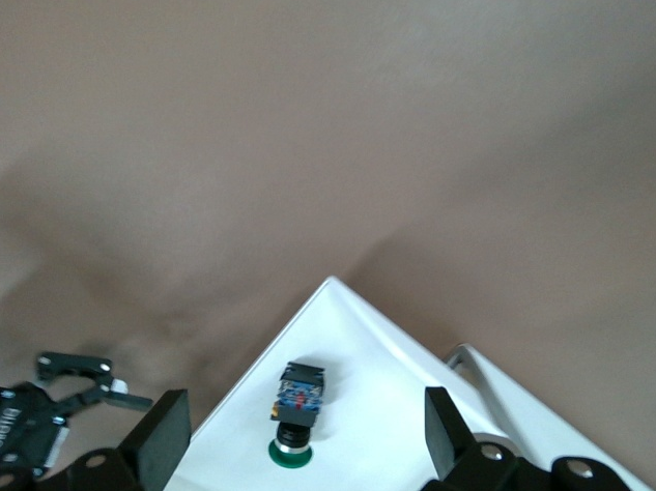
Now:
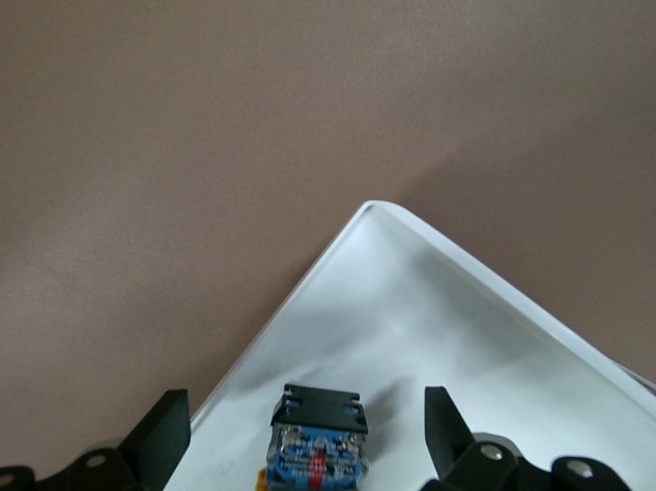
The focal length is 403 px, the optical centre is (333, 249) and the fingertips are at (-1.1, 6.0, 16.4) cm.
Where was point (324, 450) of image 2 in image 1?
[303, 392]
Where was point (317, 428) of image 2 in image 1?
[300, 382]
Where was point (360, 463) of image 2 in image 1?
[319, 399]
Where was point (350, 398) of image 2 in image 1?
[319, 370]
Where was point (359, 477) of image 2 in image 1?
[321, 406]
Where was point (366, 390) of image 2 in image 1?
[327, 366]
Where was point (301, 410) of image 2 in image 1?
[294, 374]
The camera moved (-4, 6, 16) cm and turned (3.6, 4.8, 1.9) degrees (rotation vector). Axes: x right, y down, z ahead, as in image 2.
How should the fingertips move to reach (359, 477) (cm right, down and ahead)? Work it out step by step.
Match in image 1: (321, 406)
Lens distortion: small
Corrected for the turn = (321, 406) rotated by (-3.6, -4.8, -1.9) degrees = (292, 438)
Shift in x = 292 - 359 = -67 px
Pixels from centre = 292 - 333 = -41 px
Depth = (focal length · move right - pixels from centre · move ahead) / shift = (403 · (-4) - (-41) · 16) / (-67) = (-1612 - (-656)) / (-67) = -956 / (-67) = 14.3 cm
Right of the camera = (x - centre x) · depth / focal length = (359 - 333) · 14.3 / 403 = 0.9 cm
Down from the camera = (y - centre y) · depth / focal length = (477 - 249) · 14.3 / 403 = 8.1 cm
From the fingertips = (right, down, depth) - fingertips = (0.9, 8.1, 14.3) - (-1.1, 6.0, 16.4) = (2.0, 2.1, -2.1) cm
Between the fingers? no
